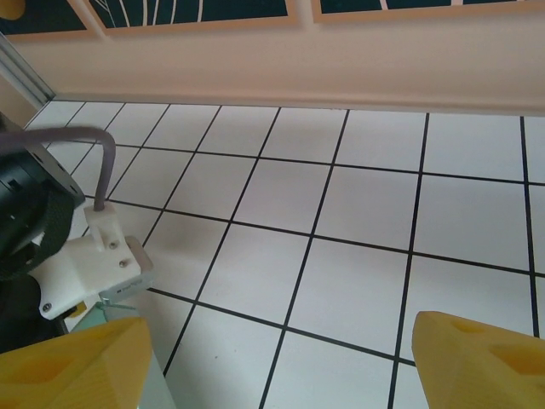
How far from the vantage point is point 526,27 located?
34.0 centimetres

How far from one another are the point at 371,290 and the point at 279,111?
0.291 metres

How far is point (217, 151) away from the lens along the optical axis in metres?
0.472

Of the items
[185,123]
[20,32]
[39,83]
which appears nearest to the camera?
[185,123]

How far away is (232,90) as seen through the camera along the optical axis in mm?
537

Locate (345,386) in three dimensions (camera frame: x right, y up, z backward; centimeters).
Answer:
(6.1, -14.8, -27.7)

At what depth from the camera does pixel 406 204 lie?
356 millimetres

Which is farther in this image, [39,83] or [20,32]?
[39,83]

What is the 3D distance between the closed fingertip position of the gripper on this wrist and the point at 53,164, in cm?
18.5

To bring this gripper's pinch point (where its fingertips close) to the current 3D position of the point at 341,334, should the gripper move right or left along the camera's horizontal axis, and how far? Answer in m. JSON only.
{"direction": "right", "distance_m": 0.060}

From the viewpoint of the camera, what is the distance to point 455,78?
15.94 inches

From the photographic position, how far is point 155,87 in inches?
23.38

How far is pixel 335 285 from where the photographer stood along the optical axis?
0.326 metres

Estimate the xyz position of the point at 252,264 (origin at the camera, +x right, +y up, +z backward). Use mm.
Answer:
(-21, -60, -360)

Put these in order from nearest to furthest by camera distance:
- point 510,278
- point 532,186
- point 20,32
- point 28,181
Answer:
point 28,181 < point 510,278 < point 532,186 < point 20,32

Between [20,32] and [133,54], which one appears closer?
[133,54]

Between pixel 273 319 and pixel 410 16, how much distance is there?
1.163ft

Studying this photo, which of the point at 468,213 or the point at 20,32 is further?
the point at 20,32

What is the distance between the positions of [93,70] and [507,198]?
26.65 inches

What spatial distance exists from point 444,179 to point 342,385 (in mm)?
235

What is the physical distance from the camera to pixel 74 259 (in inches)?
9.31

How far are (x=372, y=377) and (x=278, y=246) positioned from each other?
15.3 cm

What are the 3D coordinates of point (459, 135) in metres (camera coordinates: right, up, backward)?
(0.219, 0.085, -0.390)

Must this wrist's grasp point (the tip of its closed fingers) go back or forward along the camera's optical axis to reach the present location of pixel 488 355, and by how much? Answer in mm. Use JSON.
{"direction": "back", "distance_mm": 27}

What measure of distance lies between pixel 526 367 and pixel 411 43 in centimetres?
40.7

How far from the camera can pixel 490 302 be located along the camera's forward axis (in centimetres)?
28.6

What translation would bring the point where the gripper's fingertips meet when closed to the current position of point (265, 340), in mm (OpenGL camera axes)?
(-9, -89, -220)
